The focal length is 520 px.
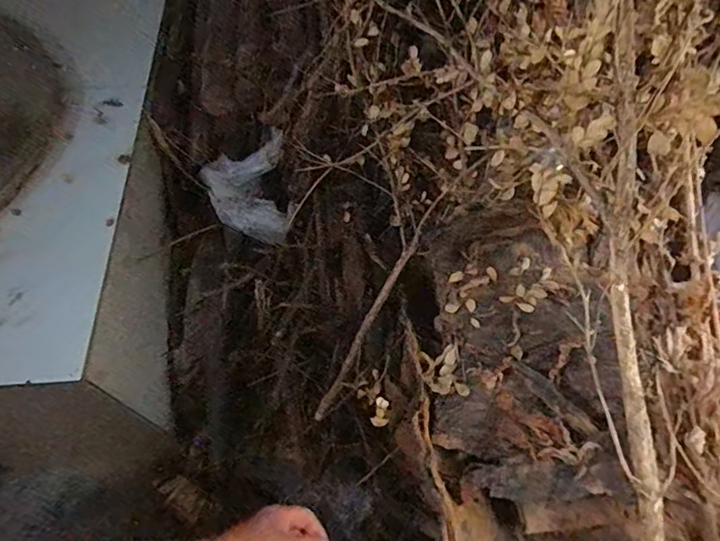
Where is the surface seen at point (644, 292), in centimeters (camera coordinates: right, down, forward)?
(27.1, 2.1, 49.4)

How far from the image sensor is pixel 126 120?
1.09m

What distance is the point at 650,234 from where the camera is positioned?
18.95 inches

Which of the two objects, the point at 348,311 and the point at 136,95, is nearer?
the point at 348,311

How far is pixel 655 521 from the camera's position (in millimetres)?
429

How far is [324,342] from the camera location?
0.91 meters

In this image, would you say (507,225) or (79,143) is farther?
(79,143)

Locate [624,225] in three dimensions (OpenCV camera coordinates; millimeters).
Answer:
(227, -38, 443)

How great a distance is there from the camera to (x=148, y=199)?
1104 mm

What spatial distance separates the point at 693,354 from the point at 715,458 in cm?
8.9

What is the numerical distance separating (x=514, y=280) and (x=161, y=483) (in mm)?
806

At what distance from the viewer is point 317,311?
90.6cm

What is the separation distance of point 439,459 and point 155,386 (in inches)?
25.89

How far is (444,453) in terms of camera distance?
1.853 ft

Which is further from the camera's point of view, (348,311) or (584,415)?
(348,311)

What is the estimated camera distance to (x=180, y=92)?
1.14 meters

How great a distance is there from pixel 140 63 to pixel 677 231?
0.98 m

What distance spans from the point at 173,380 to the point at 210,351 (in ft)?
0.39

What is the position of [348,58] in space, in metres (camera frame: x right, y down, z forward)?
(-0.017, -0.315, 0.767)

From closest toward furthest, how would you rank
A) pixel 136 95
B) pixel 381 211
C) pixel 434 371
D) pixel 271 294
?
1. pixel 434 371
2. pixel 381 211
3. pixel 271 294
4. pixel 136 95

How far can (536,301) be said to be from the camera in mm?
627

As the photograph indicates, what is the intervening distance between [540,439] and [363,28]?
59.1 cm

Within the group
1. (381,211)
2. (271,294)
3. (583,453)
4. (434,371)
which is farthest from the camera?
(271,294)
